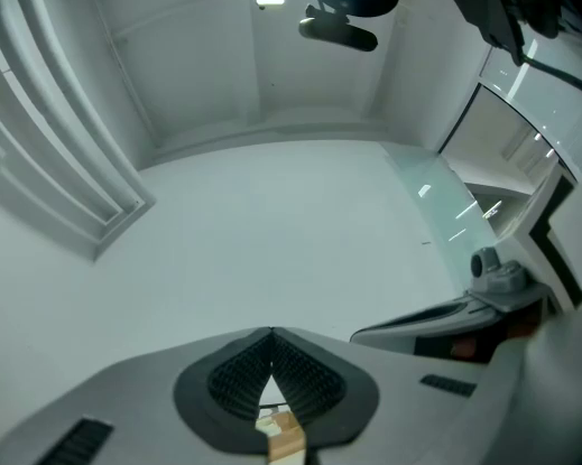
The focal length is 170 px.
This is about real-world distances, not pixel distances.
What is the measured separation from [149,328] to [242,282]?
520 mm

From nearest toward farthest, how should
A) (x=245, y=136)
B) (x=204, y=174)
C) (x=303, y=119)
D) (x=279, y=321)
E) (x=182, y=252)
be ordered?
(x=279, y=321)
(x=182, y=252)
(x=204, y=174)
(x=245, y=136)
(x=303, y=119)

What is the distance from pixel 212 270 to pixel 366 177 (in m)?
1.14

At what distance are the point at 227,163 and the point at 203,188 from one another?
0.918ft

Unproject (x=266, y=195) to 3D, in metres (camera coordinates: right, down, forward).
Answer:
(-0.144, -0.222, 0.991)

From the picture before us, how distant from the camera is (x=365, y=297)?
74.0cm

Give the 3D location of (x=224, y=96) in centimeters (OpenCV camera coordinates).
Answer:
(-62.8, -142.1, 141.8)

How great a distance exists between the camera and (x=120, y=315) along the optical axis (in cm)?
54.8

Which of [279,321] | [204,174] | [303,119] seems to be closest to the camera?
[279,321]

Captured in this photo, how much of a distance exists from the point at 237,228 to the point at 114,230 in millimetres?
893

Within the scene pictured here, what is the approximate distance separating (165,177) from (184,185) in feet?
0.77

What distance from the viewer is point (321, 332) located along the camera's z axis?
65.5 cm

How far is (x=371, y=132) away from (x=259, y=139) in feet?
4.25

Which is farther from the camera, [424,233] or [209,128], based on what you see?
[209,128]

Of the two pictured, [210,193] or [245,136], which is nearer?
[210,193]

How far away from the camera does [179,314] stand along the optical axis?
2.025ft

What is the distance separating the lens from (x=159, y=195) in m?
0.95

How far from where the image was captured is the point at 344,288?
756mm

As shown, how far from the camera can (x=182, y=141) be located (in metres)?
1.42

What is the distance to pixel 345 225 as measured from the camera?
92.3 cm

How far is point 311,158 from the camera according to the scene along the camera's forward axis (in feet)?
3.91

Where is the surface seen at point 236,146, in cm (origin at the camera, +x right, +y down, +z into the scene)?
(-48.2, -80.2, 141.8)
